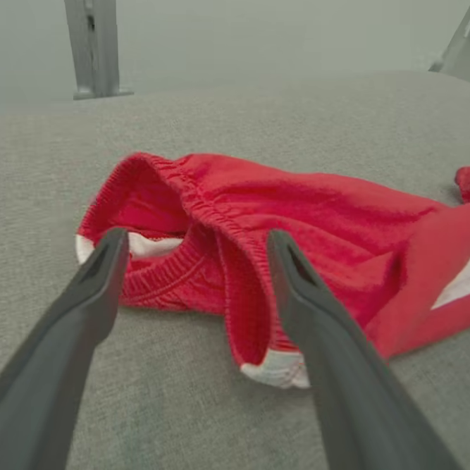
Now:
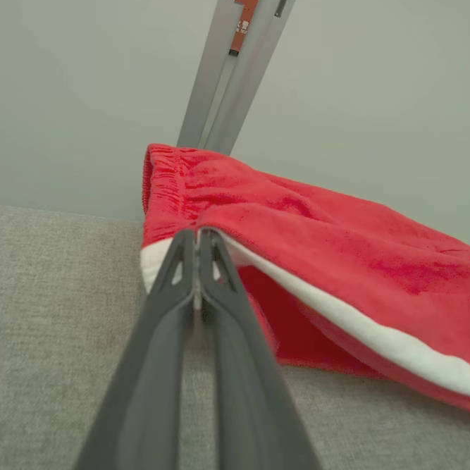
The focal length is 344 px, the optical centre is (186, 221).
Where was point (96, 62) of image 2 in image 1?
out of view
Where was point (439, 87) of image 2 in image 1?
out of view
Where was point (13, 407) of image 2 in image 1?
out of view
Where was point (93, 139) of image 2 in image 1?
[4, 79]
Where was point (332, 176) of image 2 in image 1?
[200, 50]
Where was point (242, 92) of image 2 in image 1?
[99, 3]
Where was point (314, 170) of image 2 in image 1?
[184, 49]
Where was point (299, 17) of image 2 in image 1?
out of view
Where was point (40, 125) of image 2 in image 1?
out of view
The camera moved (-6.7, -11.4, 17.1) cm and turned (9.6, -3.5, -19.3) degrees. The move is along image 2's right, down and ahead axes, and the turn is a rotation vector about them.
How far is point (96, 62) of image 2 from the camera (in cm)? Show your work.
Match in image 1: out of view, so can't triangulate
Depth ≈ 39.5 cm
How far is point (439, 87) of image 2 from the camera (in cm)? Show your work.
Match in image 1: out of view, so can't triangulate
Depth ≈ 44.5 cm
